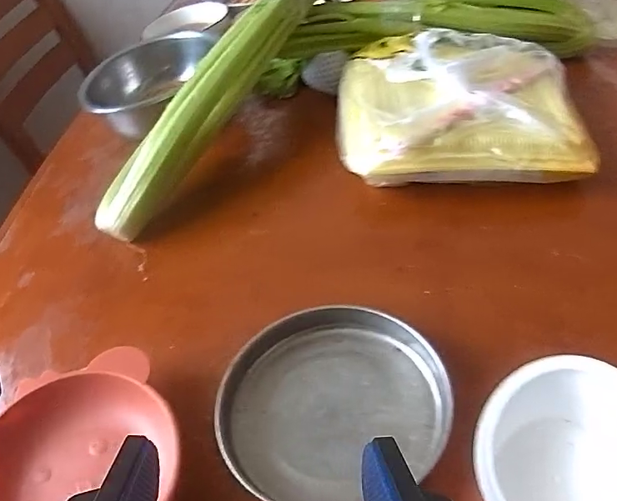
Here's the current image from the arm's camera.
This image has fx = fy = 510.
1. Hey, which is nearer the camera, the round pink plastic plate at (x=75, y=463) or the point at (x=114, y=246)?
The round pink plastic plate at (x=75, y=463).
2. Between the shallow round metal dish at (x=331, y=408) and the brown wooden worktop at (x=525, y=263), which is at greater depth?
The brown wooden worktop.
3. Quick one: how much further out is the point at (x=306, y=300) than the point at (x=336, y=418), in inches?
2.4 in.
4. So how far away from us is the point at (x=559, y=124) in this picture, in inches?
15.3 in.
5. For this image, is the camera closer to the point at (x=43, y=126) or not, when compared with the point at (x=519, y=90)? Write 1 for yes and 0 for no.
0
6. What's the depth to the point at (x=514, y=440), in inches?
10.5 in.
